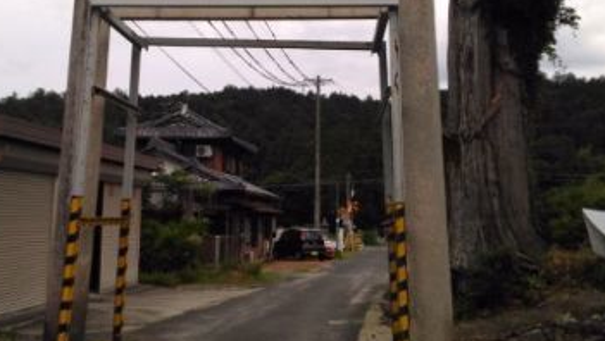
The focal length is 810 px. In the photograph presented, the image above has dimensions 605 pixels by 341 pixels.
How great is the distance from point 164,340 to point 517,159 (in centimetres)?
715

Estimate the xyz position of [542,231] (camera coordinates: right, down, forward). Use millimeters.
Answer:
(4511, 1149, 15563)

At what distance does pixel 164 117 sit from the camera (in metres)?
45.4

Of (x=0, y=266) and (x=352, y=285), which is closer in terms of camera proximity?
(x=0, y=266)

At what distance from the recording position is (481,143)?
15.1 metres

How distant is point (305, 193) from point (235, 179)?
36.0m

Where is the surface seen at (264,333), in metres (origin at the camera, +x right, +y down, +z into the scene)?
(-0.65, 2.76, 13.90)

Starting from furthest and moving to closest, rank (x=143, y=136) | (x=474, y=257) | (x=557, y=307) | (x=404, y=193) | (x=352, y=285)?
(x=143, y=136) → (x=352, y=285) → (x=474, y=257) → (x=557, y=307) → (x=404, y=193)

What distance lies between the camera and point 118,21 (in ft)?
37.3

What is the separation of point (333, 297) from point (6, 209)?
1010cm

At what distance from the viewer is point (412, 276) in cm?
1048

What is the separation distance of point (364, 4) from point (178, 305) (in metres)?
10.2

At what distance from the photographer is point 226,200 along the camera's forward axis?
113 feet

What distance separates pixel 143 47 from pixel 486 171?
6.65 metres

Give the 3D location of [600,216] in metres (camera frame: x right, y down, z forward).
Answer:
(1.79, 0.27, 4.98)

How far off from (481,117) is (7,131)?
8.36 meters

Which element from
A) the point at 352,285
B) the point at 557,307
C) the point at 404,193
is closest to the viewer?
the point at 404,193

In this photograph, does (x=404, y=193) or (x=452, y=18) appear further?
(x=452, y=18)

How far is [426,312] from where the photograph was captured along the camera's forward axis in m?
10.4

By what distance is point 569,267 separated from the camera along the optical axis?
13777 millimetres

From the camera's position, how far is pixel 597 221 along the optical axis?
492 cm

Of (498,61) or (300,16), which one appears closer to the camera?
(300,16)

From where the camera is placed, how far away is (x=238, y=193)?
35.4 m
